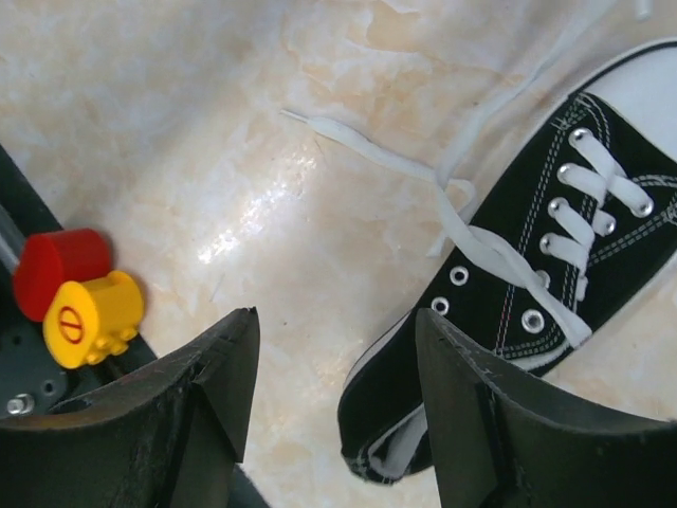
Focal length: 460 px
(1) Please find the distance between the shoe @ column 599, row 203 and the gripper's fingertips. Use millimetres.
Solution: The shoe @ column 599, row 203 is located 129 millimeters from the end effector's fingertips.
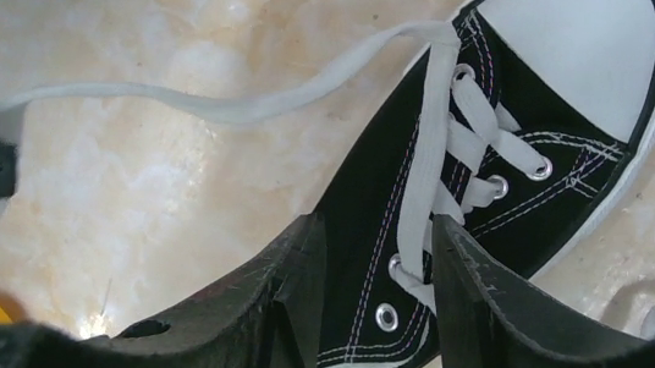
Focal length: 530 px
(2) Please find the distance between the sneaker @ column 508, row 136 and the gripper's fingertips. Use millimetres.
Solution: The sneaker @ column 508, row 136 is located 58 millimeters from the end effector's fingertips.
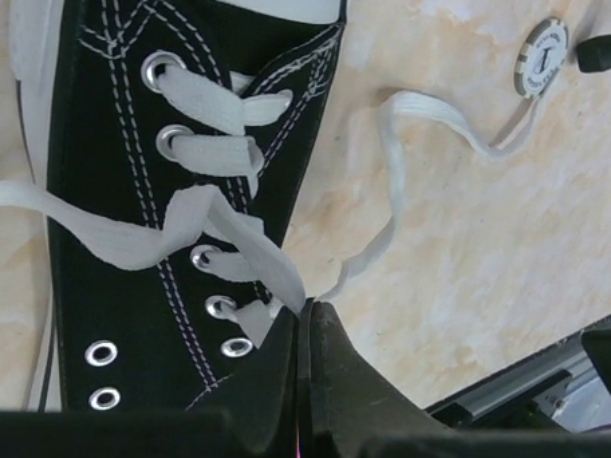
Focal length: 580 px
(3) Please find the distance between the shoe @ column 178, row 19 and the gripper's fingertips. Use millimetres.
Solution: The shoe @ column 178, row 19 is located 77 millimeters from the end effector's fingertips.
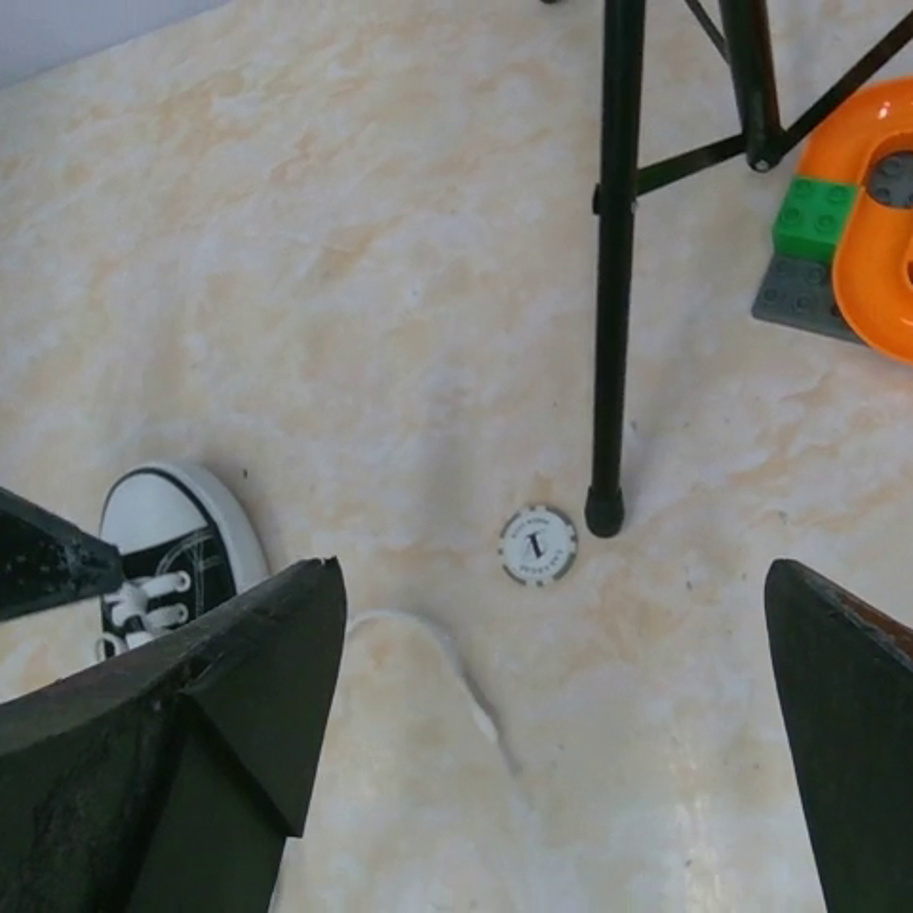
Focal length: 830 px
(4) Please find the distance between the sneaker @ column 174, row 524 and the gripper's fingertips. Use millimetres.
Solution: The sneaker @ column 174, row 524 is located 348 millimeters from the end effector's fingertips.
